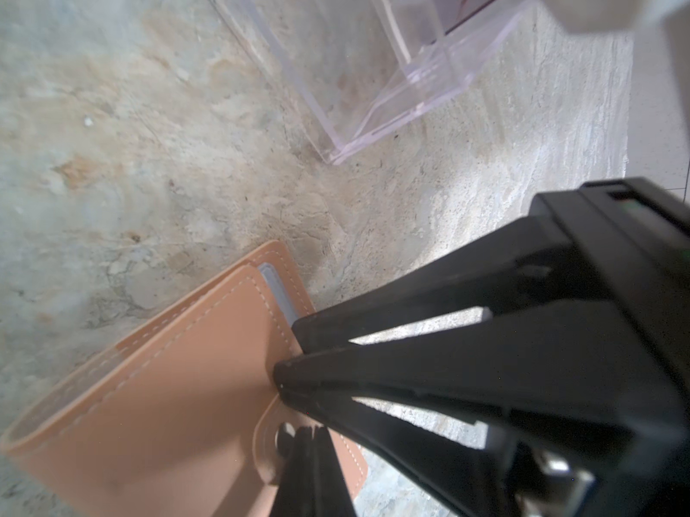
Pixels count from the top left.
**Can you tell how far pixel (x=77, y=116) is from the camera?**
6.7 centimeters

**What distance separates pixel (x=25, y=202) from pixel (x=180, y=453)?**
7.0 centimeters

**Which is nearer to the camera, would you say: pixel (x=222, y=63) or pixel (x=25, y=202)?**
pixel (x=25, y=202)

**Tell which is farther away: pixel (x=180, y=453) or pixel (x=275, y=160).**
pixel (x=275, y=160)

**closest to cam between pixel (x=140, y=131) and pixel (x=512, y=179)?**
pixel (x=140, y=131)

